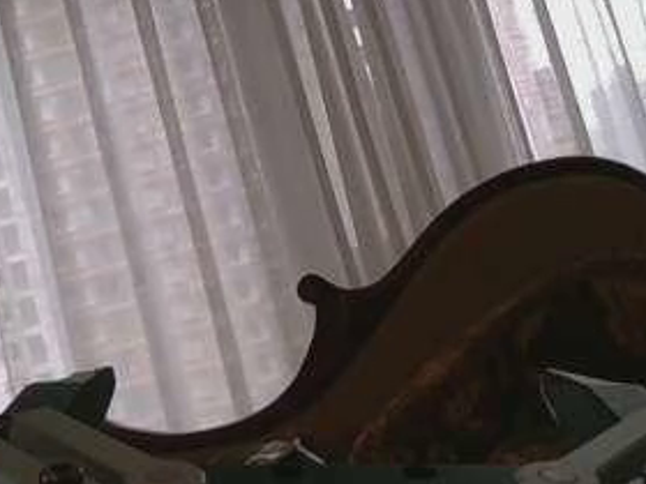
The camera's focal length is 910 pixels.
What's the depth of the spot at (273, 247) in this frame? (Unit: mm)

Somewhere near 2499 mm.

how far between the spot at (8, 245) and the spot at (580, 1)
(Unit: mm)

I'd say 1745 mm.

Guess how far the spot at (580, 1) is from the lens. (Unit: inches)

Somewhere near 97.7 in.

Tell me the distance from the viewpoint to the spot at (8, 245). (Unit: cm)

About 253.7 cm from the camera.

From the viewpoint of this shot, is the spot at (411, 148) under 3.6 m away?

Yes

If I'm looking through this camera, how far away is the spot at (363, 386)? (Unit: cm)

Looks like 185.5 cm.

